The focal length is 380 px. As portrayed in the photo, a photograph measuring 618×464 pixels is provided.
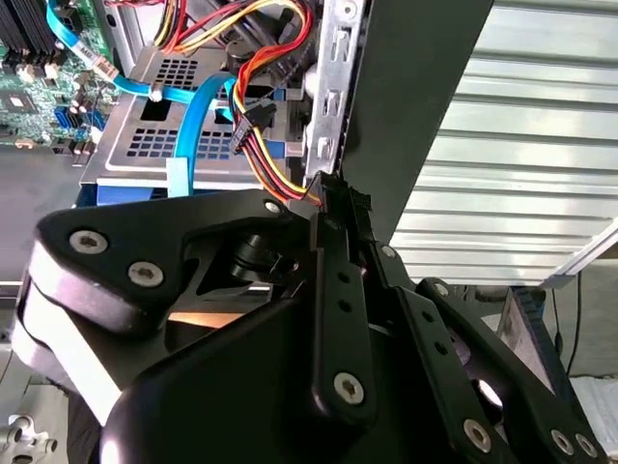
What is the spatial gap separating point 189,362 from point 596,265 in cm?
95.6

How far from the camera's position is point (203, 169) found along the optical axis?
0.212 metres

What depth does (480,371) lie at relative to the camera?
0.330ft

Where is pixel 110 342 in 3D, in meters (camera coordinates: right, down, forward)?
(-0.035, 0.020, 0.068)

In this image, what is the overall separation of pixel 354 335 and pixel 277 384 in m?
0.019

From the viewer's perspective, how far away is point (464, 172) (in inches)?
16.38

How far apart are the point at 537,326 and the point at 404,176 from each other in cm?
59.0

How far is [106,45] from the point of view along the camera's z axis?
274 mm

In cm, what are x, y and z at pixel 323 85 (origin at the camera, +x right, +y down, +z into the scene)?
(0.6, -5.1, 13.5)

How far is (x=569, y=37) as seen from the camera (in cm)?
29.6

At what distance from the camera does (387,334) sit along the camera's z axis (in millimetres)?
93

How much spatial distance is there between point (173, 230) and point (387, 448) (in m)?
0.061

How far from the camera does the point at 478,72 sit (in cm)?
31.9

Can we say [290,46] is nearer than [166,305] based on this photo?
No

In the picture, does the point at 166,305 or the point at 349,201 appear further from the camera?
the point at 349,201

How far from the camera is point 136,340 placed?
70 mm

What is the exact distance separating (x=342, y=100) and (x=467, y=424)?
11.1 cm

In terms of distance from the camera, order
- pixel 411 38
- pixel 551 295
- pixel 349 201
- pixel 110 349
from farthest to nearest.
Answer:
pixel 551 295, pixel 349 201, pixel 411 38, pixel 110 349

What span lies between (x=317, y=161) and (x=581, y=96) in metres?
0.312

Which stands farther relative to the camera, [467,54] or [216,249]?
[467,54]

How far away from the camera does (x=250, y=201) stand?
0.364ft

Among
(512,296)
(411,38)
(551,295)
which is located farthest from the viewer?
(551,295)

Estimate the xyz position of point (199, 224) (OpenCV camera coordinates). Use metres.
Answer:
(-0.026, -0.001, 0.092)
